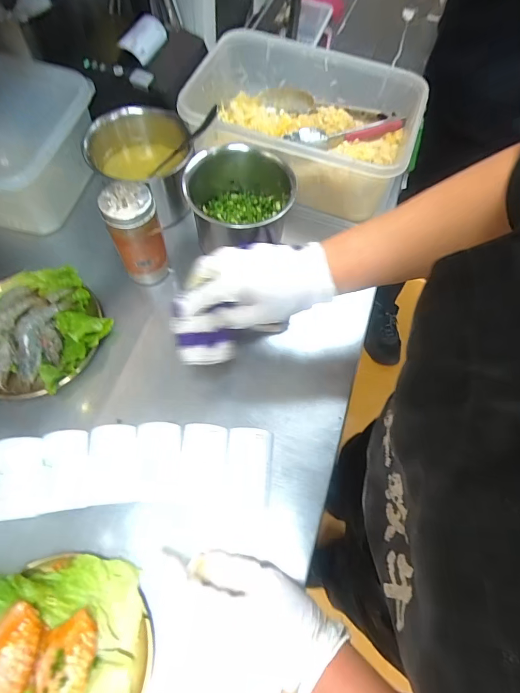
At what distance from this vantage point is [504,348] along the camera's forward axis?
16.4 cm

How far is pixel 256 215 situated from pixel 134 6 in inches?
19.43

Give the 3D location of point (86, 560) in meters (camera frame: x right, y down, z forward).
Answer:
(-0.164, 0.202, 0.363)

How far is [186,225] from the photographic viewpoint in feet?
1.846

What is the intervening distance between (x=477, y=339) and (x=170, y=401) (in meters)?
0.342

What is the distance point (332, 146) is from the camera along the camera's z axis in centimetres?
53.2

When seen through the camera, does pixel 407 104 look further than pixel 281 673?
Yes

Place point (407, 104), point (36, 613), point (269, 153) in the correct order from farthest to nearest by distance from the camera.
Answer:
point (407, 104) > point (269, 153) > point (36, 613)

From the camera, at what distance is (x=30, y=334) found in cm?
43.8

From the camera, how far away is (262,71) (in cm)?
61.6

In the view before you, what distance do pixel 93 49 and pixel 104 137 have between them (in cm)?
38.8

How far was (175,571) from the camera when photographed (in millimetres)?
377

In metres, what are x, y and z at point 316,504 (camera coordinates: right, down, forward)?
(0.059, 0.167, 0.405)

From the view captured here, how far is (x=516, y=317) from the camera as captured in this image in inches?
6.47

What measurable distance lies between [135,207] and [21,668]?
0.433 m

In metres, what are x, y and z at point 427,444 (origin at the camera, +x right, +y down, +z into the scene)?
(0.078, 0.046, 0.177)

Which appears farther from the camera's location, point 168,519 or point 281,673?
point 168,519

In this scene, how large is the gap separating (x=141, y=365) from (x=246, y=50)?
509 millimetres

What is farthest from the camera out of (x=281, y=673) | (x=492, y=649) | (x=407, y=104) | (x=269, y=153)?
(x=407, y=104)

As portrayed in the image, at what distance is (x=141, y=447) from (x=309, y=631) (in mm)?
233

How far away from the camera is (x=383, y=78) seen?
0.561 meters

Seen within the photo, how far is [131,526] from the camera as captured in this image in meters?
0.385

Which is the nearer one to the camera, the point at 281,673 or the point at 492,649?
the point at 492,649
